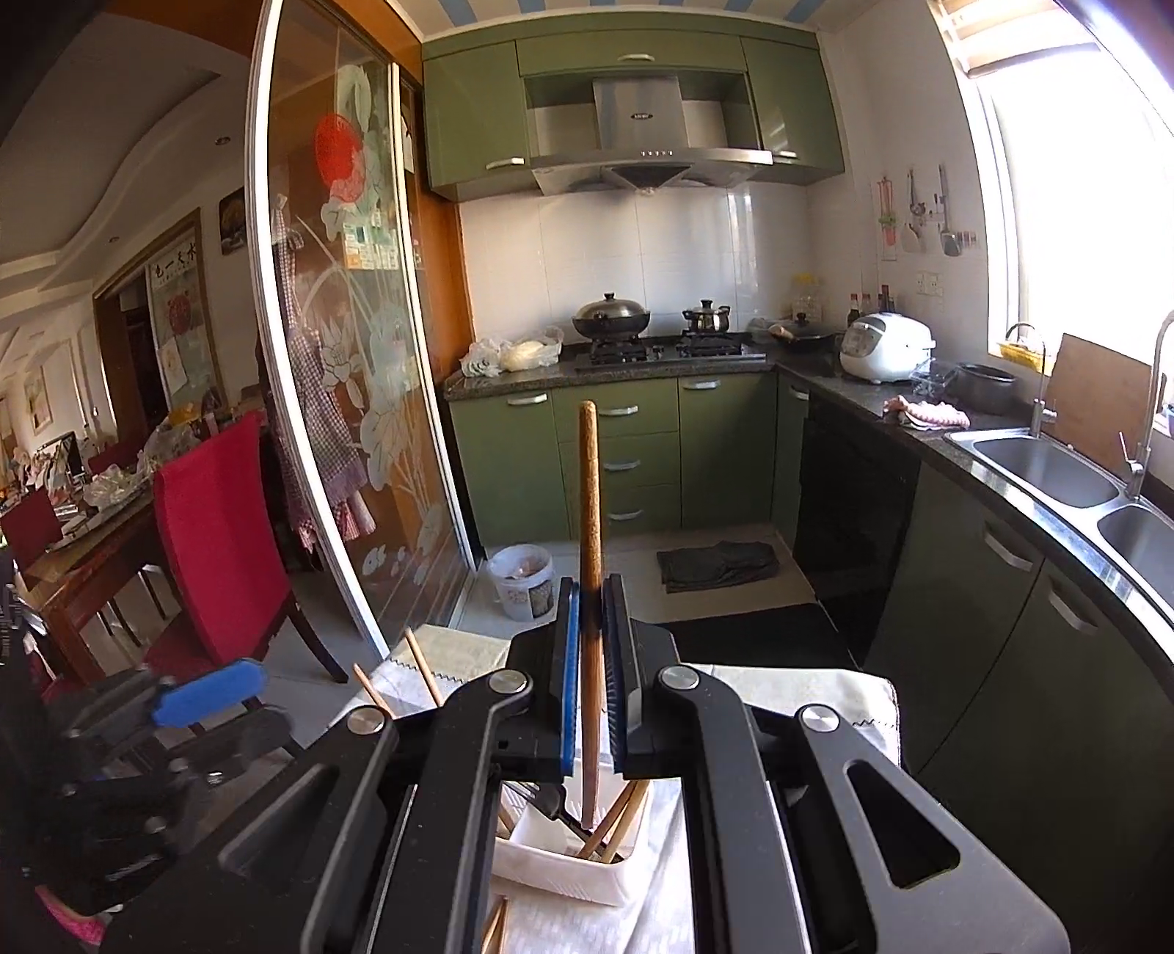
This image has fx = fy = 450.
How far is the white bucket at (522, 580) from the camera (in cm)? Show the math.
True size ~ 23.5 cm
Edges: (496, 594), (555, 569)
Size in pixels = sqrt((555 - 496)**2 + (594 - 569)**2) = 64 px
Depth = focal length * true size / size in pixels = 450 * 23.5 / 64 = 165.2 cm
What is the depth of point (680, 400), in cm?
165.0
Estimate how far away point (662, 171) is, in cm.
149.9
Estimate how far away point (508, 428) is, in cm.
171.1
